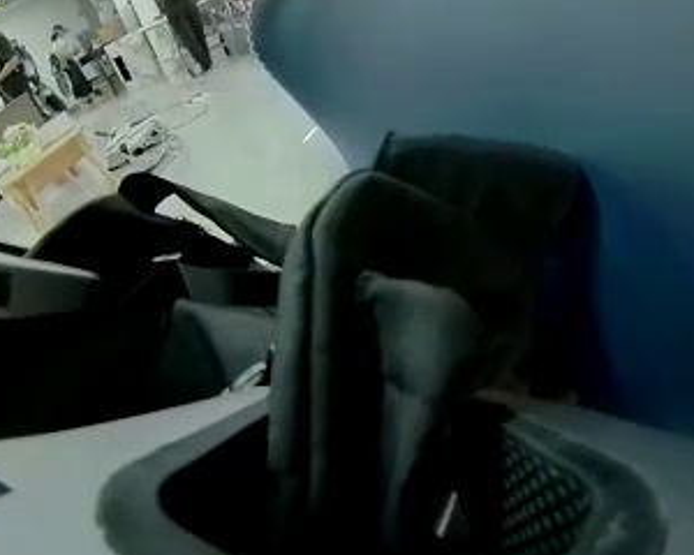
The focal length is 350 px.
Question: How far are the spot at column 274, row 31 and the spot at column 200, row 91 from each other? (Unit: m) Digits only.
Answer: 3.3

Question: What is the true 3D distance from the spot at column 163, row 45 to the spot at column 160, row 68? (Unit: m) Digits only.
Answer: 0.3

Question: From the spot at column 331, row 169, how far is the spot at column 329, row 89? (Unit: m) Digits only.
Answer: 1.1

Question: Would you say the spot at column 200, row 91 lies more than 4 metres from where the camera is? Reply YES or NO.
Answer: NO.

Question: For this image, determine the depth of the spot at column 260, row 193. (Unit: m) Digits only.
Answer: 1.3

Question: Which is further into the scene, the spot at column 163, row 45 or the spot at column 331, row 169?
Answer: spot at column 163, row 45

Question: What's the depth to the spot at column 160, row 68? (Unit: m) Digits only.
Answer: 4.1

